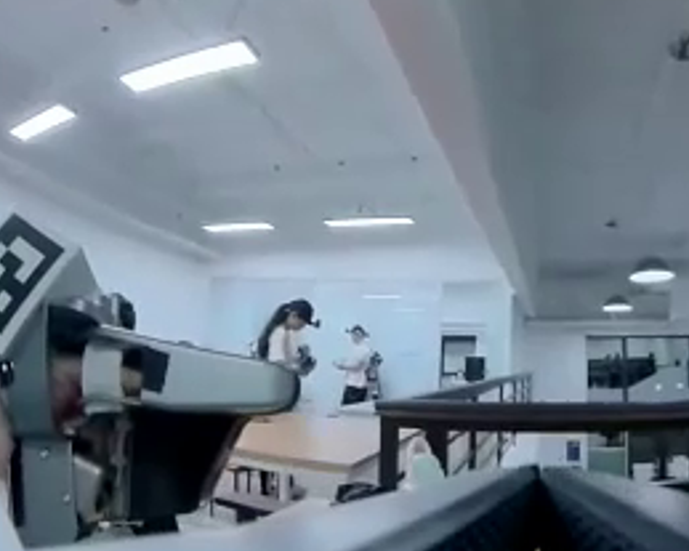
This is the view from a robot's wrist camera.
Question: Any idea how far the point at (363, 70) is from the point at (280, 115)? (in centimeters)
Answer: Looks like 126.1 centimeters.

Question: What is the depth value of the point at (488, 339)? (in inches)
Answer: Somewhere near 204.1 inches.

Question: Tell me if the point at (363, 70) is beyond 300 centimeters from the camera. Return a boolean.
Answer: true

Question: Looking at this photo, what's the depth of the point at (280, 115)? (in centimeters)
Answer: Close to 448.6 centimeters.

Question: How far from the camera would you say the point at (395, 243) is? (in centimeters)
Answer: The point at (395, 243) sits about 602.6 centimeters away.

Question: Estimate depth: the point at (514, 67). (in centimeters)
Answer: Estimated at 264.5 centimeters.

